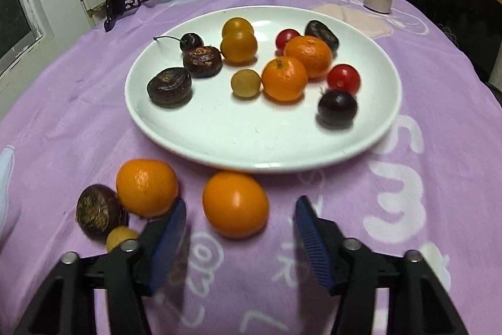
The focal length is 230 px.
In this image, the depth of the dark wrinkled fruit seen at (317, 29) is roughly 20.9 cm.
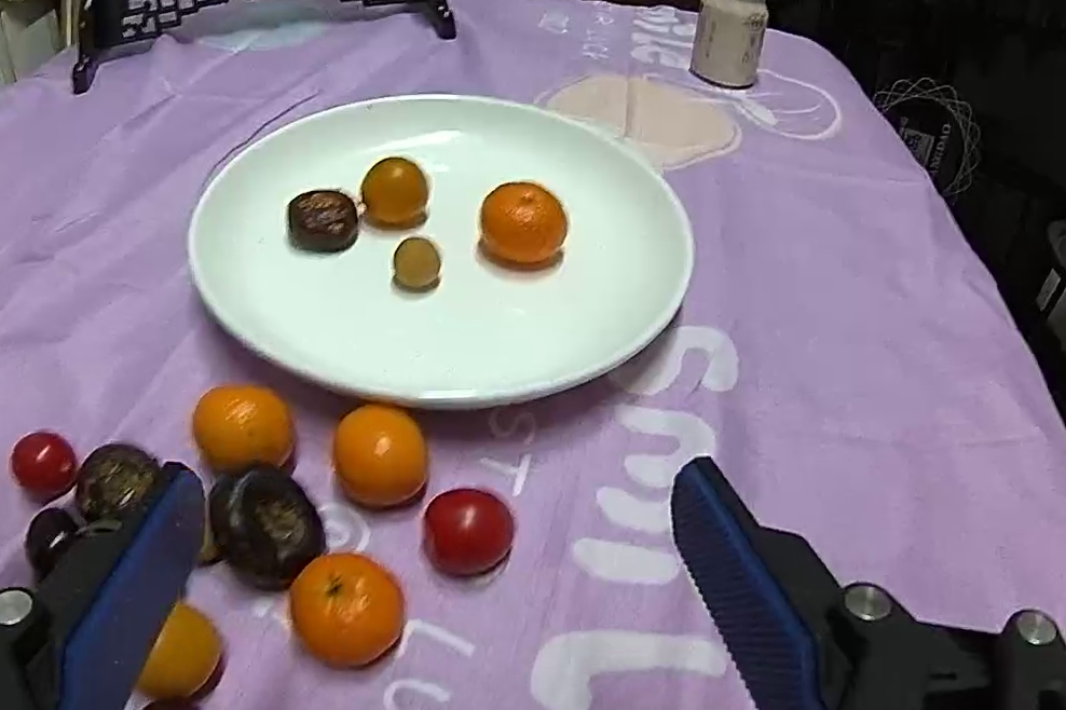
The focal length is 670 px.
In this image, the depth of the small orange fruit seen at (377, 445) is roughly 23.3 cm.
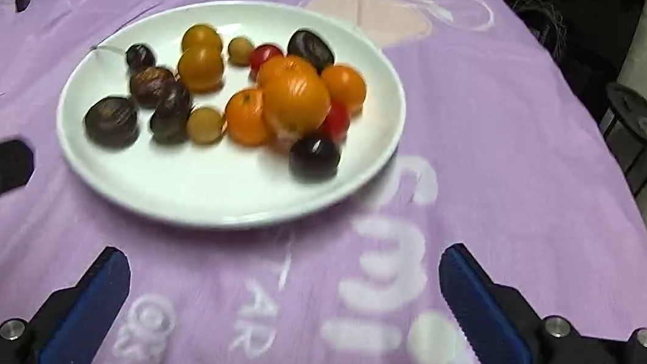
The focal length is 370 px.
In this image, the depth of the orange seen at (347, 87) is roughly 26.1 cm.
